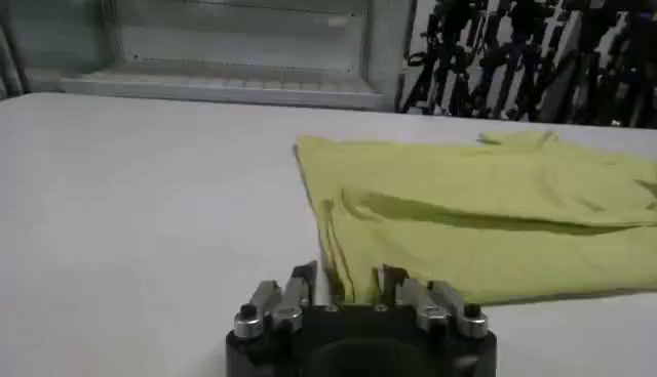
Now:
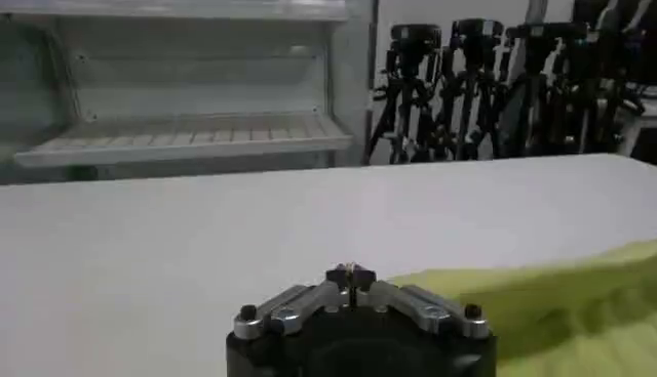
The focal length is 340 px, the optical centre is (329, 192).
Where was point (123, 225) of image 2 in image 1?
[153, 131]
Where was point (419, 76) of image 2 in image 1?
[460, 42]
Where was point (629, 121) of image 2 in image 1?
out of view
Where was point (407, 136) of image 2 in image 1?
[439, 105]
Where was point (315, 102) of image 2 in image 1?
[350, 62]
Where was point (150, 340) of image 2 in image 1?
[167, 213]
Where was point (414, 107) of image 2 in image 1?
[450, 72]
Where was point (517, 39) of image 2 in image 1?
[574, 12]
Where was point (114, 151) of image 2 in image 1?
[151, 86]
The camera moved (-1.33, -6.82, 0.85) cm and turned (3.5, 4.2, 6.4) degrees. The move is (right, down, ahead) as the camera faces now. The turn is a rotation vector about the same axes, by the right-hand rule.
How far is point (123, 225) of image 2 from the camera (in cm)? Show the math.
In image 1: (153, 131)
Lens distortion: small
With the camera's turn undone = (153, 131) rotated by (-3.5, -4.2, -6.4) degrees = (117, 172)
Parallax in y = 172 - 225 = -53 px
Pixels from centre = 172 - 192 = -20 px
Depth = (focal length * move down - pixels from centre * move ahead) / parallax = (340 * (-6.82) - (-20) * 0.85) / (-53) = (-2318.8 - (-17)) / (-53) = -2301.8 / (-53) = 43.4 cm
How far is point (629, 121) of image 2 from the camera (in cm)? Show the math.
In image 1: out of view, so can't triangulate
Depth ~ 133.3 cm
